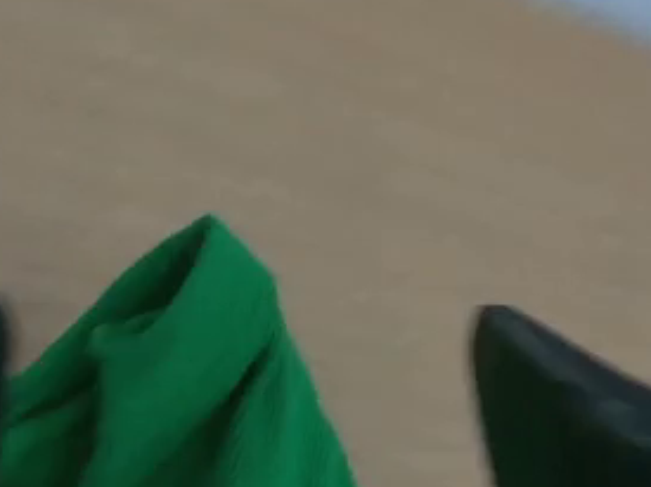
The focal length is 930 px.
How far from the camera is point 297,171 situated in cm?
49.2

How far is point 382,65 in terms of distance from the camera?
542 millimetres

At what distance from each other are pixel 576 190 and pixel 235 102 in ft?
0.76

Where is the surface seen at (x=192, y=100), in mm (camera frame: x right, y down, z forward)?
(-69, -74, 475)

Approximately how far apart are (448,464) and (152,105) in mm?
237

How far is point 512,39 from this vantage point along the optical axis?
0.60 metres

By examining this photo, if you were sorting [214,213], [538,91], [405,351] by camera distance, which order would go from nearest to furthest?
[214,213] < [405,351] < [538,91]

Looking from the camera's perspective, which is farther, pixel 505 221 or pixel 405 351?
pixel 505 221

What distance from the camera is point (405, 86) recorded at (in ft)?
1.79

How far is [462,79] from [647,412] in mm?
487

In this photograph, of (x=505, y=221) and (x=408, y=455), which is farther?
(x=505, y=221)

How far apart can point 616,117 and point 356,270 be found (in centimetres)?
24.5

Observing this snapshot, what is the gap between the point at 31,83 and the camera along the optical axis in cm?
43.5

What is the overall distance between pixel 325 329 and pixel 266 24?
172 mm

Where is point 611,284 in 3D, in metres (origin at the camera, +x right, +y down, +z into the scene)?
(0.174, 0.025, 0.579)

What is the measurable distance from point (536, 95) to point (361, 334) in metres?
0.22

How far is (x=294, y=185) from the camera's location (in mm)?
489

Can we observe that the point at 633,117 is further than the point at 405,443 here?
Yes

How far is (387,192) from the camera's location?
1.695ft

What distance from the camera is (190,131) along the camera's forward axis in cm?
46.9

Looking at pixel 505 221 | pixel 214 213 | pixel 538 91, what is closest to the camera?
pixel 214 213

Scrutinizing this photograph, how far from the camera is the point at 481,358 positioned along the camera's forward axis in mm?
147

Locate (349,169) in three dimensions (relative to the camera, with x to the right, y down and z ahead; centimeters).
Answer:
(1.2, -4.1, 50.9)
